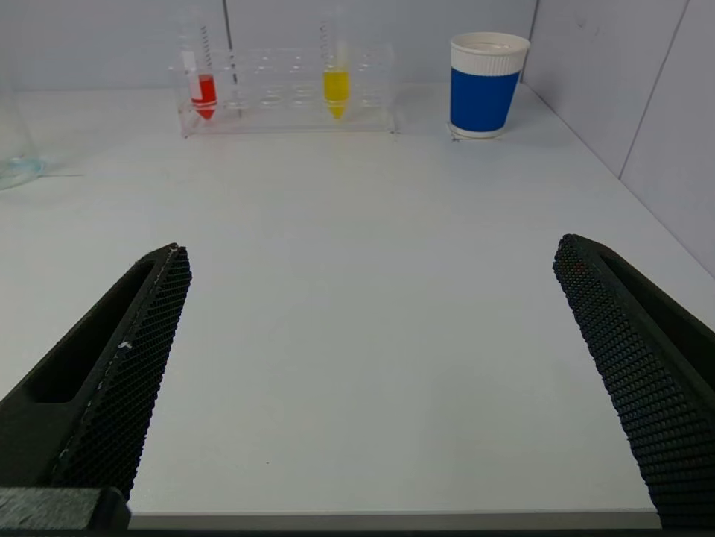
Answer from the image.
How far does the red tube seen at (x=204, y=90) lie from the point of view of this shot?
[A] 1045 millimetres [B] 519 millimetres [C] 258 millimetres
B
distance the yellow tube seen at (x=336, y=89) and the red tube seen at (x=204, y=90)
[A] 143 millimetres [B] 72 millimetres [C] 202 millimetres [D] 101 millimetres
A
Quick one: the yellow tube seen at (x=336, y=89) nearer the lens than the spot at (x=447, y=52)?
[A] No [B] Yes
B
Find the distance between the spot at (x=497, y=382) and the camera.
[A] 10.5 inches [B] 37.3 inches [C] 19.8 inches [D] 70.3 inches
A
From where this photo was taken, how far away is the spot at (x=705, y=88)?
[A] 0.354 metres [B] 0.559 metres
A
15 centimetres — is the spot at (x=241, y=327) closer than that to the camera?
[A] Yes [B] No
B
